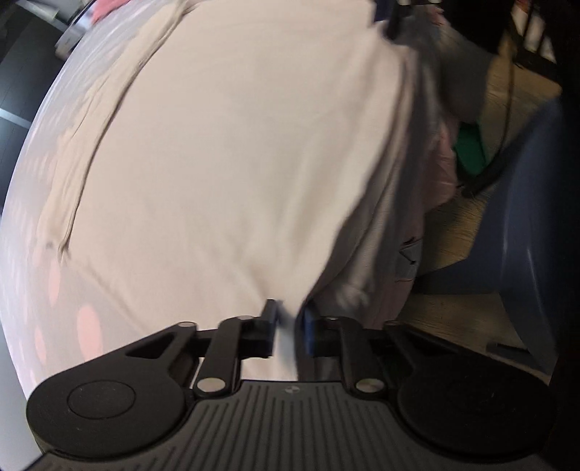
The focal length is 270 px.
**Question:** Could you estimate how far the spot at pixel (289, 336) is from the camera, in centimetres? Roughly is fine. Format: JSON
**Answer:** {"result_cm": 14}

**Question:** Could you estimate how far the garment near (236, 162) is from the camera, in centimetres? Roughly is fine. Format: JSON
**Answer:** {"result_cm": 19}

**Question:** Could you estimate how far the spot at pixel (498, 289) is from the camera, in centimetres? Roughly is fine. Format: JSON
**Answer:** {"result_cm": 16}

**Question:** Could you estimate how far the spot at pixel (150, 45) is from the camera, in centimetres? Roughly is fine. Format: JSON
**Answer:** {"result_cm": 32}

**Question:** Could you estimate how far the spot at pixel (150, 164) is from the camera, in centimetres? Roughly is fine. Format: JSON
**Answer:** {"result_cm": 23}

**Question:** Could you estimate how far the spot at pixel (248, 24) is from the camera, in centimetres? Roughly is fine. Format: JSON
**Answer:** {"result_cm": 23}

